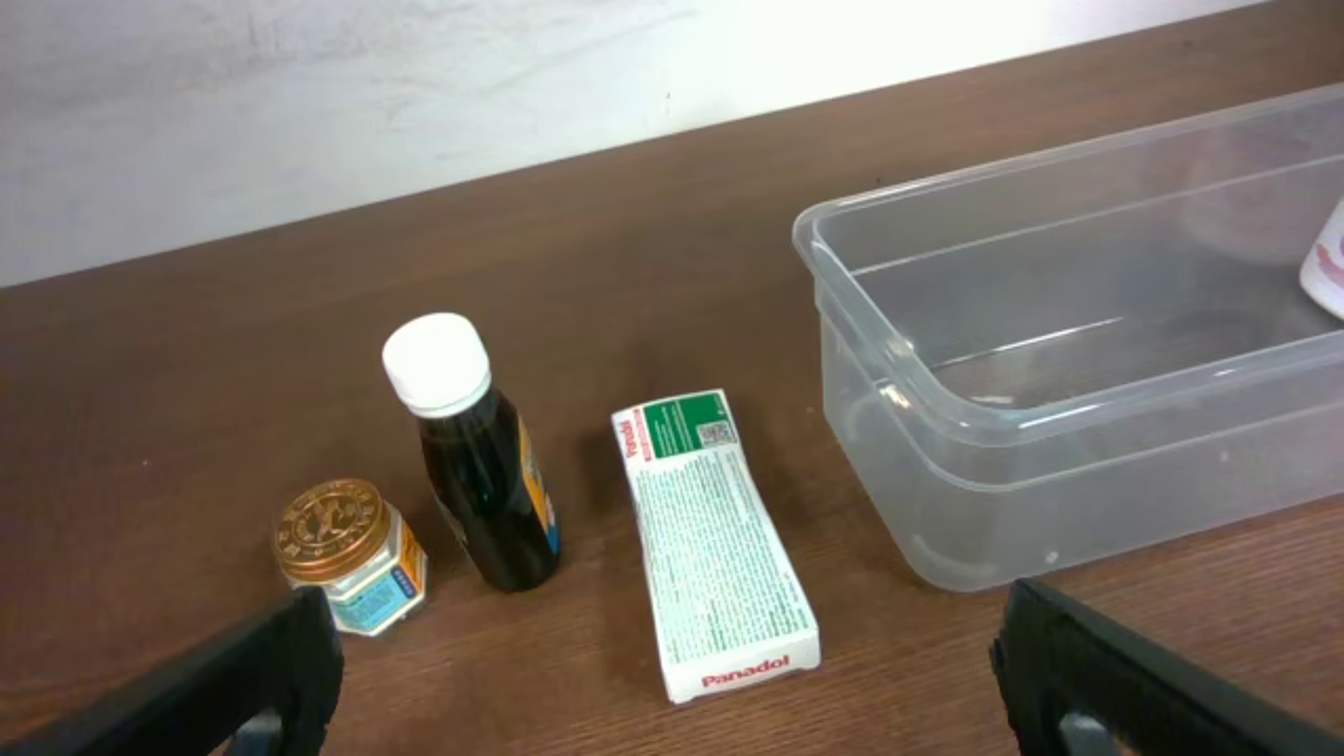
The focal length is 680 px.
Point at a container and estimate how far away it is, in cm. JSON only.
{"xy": [1084, 347], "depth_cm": 33.1}
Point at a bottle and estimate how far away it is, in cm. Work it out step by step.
Pixel: (473, 433)
Endpoints: (428, 471), (526, 432)
Size in pixels = sqrt((526 - 428)^2 + (471 - 432)^2) = 105 px
Real size ≈ 3.5 cm
Depth = focal length * real size / size in pixels = 680 * 3.5 / 105 = 22.7 cm
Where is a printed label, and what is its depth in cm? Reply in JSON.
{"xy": [534, 484], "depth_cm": 25.2}
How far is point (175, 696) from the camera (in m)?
0.065
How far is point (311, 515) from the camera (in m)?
0.243
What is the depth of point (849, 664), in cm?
23.3
